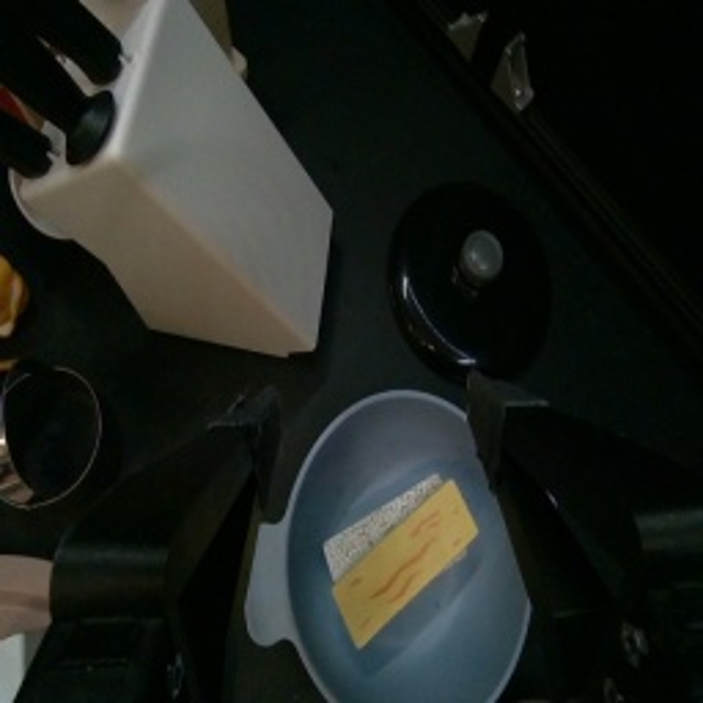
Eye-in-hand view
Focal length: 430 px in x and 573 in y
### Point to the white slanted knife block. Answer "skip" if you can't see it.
(x=193, y=193)

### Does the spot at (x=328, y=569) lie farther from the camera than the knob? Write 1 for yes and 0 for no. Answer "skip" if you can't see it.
0

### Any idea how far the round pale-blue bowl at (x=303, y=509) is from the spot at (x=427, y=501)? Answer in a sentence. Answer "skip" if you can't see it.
I get 0.064 metres.

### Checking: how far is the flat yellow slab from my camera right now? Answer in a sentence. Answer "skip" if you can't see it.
The depth is 0.216 metres.

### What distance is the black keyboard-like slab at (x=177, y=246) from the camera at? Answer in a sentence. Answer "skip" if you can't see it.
skip

